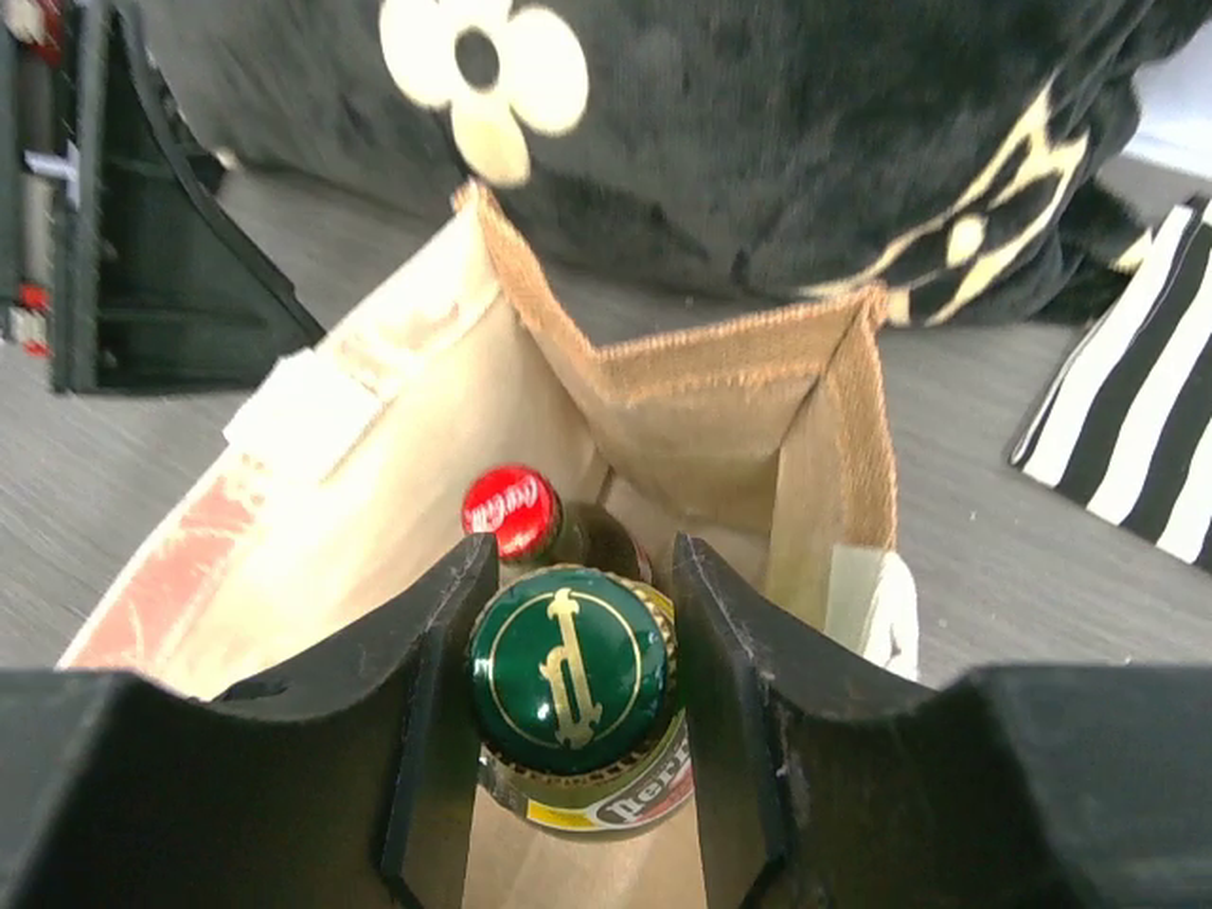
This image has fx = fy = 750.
The striped cloth @ (x=1118, y=440) has a depth from the camera of 40.8 cm.
The green cap @ (x=570, y=658) is roughly 3.0 cm across.
The green cap @ (x=570, y=658) is at a depth of 11.0 cm.
